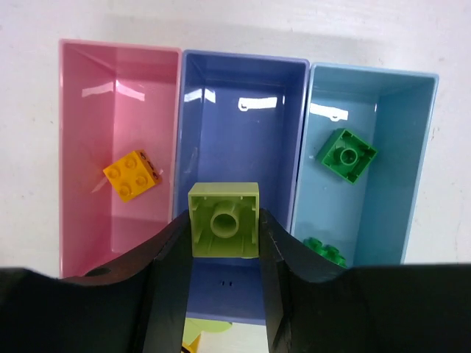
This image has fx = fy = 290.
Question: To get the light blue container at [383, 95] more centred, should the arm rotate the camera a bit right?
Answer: yes

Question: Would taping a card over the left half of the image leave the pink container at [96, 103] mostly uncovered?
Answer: no

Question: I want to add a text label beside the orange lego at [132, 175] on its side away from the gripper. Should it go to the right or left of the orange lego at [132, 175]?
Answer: left

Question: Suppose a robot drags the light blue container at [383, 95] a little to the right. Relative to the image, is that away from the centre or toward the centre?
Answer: away from the centre

